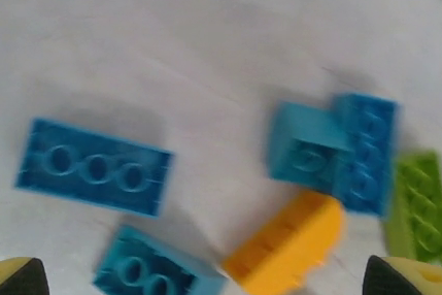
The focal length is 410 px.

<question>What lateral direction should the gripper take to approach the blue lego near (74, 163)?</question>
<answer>left</answer>
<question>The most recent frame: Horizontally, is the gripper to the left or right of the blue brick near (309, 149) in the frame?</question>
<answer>left</answer>
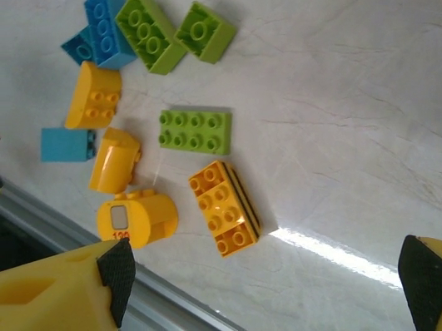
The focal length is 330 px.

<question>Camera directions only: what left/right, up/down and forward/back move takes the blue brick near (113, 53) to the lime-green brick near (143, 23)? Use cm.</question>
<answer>3.3cm right, then 1.8cm up, then 2.0cm back</answer>
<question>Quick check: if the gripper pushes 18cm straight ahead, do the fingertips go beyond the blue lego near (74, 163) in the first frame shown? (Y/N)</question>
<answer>Y</answer>
